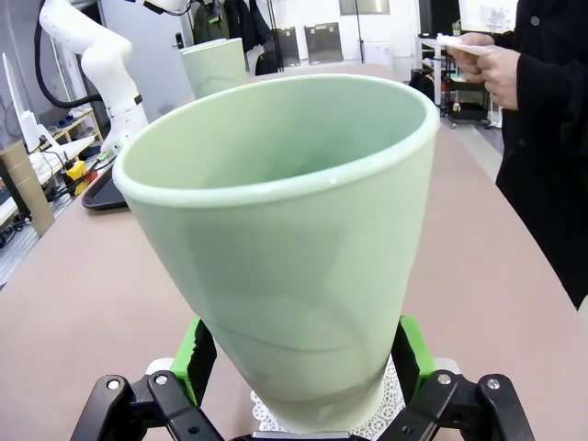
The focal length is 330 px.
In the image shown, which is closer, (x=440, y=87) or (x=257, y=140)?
(x=257, y=140)

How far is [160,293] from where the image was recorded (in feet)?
0.871

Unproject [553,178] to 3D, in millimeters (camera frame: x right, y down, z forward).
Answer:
(396, -81, 401)

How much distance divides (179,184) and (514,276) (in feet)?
0.802

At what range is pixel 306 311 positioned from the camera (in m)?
0.074

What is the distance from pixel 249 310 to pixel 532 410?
182 mm

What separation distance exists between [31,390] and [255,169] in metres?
0.259

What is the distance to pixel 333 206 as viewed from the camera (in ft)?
0.196

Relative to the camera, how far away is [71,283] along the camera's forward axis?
0.956ft

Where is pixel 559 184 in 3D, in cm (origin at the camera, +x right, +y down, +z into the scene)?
(39.9, -7.2, 39.2)

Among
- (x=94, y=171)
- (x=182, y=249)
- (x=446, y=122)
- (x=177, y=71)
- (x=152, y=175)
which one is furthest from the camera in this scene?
(x=177, y=71)

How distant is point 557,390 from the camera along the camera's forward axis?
5.58 inches

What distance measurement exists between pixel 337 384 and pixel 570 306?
208mm

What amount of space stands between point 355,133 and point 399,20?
4453 mm

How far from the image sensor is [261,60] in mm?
3620

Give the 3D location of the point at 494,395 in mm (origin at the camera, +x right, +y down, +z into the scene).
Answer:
(59, 49, 79)

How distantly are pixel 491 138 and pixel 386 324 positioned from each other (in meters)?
2.874

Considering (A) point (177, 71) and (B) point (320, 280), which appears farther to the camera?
(A) point (177, 71)

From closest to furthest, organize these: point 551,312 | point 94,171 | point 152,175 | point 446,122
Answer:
point 152,175 < point 551,312 < point 94,171 < point 446,122

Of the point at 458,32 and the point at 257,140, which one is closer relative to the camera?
the point at 257,140

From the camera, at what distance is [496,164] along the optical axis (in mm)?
2016

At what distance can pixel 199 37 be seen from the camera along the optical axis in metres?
3.435

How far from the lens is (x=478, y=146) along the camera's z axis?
7.440 feet
